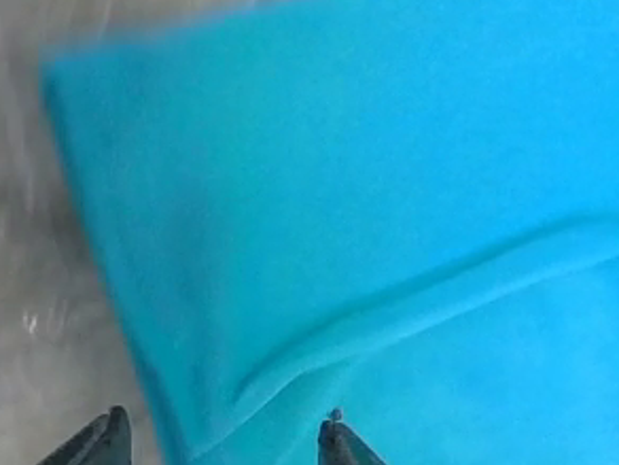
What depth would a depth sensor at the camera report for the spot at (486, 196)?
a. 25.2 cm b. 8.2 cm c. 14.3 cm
a. 25.2 cm
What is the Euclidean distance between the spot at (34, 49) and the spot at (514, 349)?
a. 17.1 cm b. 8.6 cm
a. 17.1 cm
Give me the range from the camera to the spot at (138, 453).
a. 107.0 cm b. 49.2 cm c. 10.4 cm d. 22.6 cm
d. 22.6 cm
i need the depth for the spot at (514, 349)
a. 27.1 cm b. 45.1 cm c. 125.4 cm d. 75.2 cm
a. 27.1 cm
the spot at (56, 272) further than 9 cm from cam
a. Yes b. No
a. Yes
